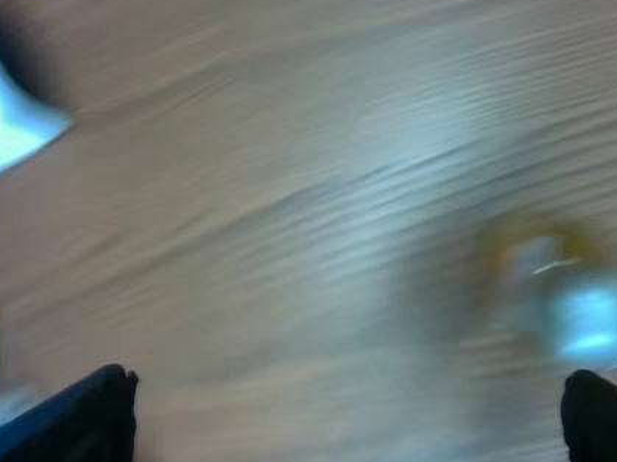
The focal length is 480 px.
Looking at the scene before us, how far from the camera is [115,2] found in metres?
0.35

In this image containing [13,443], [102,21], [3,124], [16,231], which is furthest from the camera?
[16,231]

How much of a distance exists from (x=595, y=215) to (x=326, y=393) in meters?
0.21

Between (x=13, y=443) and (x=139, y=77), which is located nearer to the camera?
(x=13, y=443)

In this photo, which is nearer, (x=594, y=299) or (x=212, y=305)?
(x=594, y=299)

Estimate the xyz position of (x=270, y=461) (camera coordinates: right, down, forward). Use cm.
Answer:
(-2.6, 16.3, 34.6)

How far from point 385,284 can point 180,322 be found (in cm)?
15.2

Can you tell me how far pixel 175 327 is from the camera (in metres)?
0.36

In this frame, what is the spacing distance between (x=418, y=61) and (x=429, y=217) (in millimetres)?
101

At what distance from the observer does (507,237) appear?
0.953ft

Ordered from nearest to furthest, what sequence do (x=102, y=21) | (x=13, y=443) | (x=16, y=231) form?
(x=13, y=443)
(x=102, y=21)
(x=16, y=231)

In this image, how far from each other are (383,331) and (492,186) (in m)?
0.12

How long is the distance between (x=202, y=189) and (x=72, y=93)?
0.12m

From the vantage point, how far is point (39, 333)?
392 mm

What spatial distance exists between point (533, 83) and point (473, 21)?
0.179 ft

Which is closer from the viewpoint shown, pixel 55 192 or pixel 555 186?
pixel 555 186

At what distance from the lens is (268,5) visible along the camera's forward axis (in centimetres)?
32.3

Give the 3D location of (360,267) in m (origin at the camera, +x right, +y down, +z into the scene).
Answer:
(0.035, 0.024, 0.318)

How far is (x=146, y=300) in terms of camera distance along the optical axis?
36.4cm

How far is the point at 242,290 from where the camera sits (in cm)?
34.3

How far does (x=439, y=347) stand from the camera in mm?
307

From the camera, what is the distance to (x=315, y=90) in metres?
0.32

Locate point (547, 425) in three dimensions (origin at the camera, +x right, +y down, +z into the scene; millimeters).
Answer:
(152, 125, 291)
